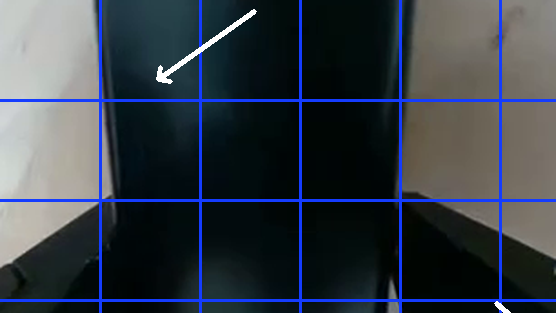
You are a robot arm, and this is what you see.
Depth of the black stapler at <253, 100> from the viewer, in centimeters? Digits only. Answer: 7.0
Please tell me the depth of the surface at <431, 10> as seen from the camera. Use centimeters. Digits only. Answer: 9.8
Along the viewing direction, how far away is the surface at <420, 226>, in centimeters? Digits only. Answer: 9.5
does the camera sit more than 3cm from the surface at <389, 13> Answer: yes
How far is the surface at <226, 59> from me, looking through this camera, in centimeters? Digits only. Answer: 6.8
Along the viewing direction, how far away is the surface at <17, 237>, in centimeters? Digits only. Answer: 11.9
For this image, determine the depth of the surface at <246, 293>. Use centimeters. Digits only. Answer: 8.2
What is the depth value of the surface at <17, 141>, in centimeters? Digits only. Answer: 11.2
